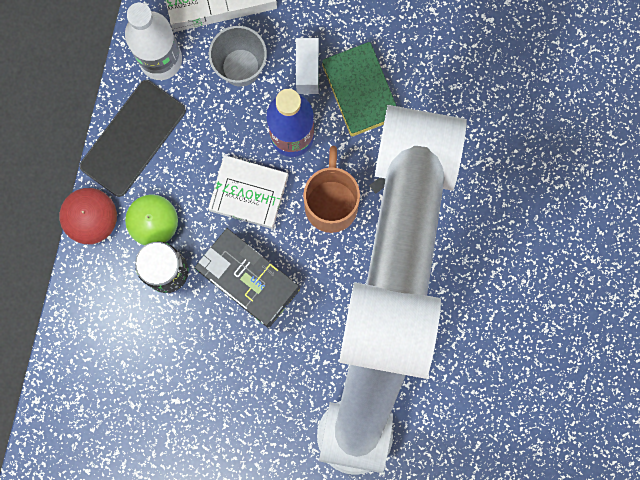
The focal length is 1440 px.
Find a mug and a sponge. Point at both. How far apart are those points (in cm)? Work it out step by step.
Mug: pixel (331, 197), depth ≈ 196.0 cm
Sponge: pixel (359, 88), depth ≈ 195.1 cm
Gap in the image plane ≈ 15.2 cm
Depth gap = 196.0 - 195.1 = 0.9 cm
Total distance = √(gap in the image plane² + depth gap²) = √(15.2² + 0.9²) = 15.2 cm
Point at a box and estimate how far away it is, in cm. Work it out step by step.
Location: (247, 278)
Edges: (210, 247), (284, 308)
Size in the image = √((284 - 210)² + (308 - 247)²) = 96 px
True size ≈ 12.5 cm
Distance from the camera = focal length × true size / size in the image = 1440 × 12.5 / 96 = 187.5 cm
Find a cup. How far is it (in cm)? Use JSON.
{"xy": [238, 55], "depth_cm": 198.1}
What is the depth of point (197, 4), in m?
1.95
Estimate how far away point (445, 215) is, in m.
1.96
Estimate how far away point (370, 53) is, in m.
1.96
